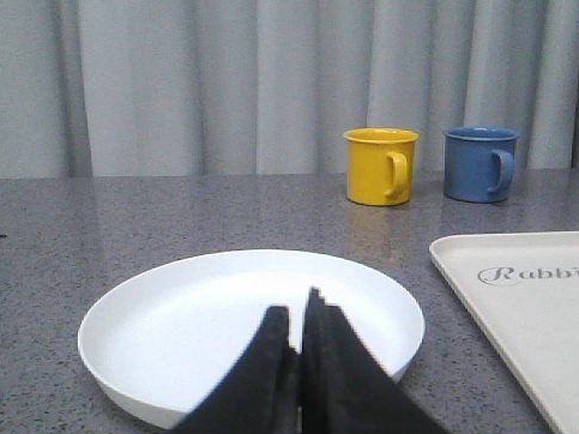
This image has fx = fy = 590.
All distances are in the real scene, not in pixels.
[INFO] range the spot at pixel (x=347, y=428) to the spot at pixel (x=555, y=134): 74 cm.
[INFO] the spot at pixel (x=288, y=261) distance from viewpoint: 41 cm.
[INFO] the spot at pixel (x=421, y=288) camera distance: 40 cm.
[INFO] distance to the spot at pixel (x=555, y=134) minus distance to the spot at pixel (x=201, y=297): 34 cm.
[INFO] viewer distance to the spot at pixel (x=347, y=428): 7 cm.
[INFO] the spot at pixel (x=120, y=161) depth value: 72 cm.
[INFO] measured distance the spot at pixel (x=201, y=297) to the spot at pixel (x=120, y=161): 39 cm.
